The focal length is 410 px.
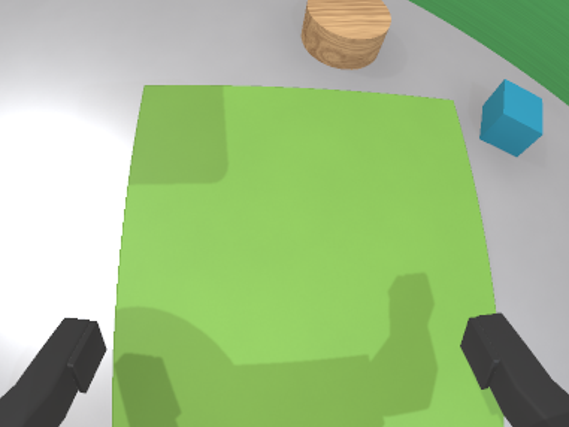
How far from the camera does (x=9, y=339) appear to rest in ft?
0.570

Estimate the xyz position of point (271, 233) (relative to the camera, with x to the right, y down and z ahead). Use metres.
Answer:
(-0.005, 0.007, 0.139)

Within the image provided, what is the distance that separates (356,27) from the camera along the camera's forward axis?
231 mm

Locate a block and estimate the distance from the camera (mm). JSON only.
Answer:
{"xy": [511, 118], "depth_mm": 219}

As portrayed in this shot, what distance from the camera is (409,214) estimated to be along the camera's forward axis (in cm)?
14.7

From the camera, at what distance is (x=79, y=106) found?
22.6cm

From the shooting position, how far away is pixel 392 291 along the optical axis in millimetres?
136

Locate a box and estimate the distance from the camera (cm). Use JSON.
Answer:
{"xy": [299, 318], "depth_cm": 13.0}

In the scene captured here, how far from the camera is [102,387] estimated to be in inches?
6.83

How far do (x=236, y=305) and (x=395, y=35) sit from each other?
0.780 feet

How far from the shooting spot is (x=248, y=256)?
0.135 metres

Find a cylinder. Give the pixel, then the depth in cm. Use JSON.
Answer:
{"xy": [344, 26], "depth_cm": 23.1}

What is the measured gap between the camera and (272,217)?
0.463ft

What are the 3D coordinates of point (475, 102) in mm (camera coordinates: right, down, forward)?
(137, -78, 260)
